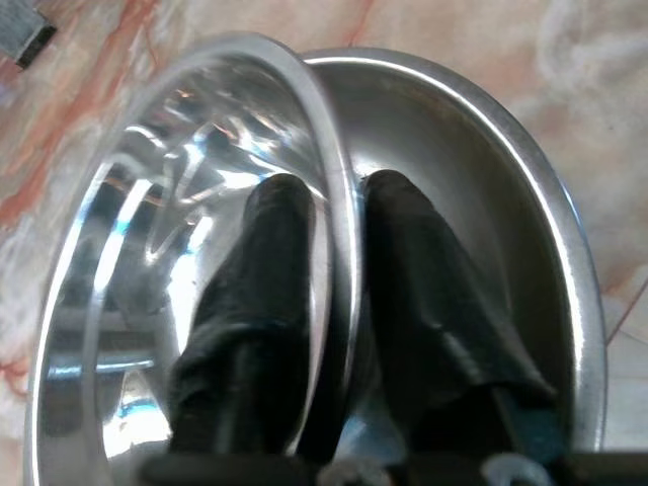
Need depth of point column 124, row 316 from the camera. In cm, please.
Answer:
Roughly 16.9 cm.
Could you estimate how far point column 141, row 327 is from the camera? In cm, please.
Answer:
The depth is 16.8 cm.
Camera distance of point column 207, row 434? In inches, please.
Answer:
That's 2.6 in.
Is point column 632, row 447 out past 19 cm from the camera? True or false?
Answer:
False.
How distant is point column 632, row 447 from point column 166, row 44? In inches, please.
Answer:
My estimate is 13.5 in.
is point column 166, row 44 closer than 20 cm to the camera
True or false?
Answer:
False.
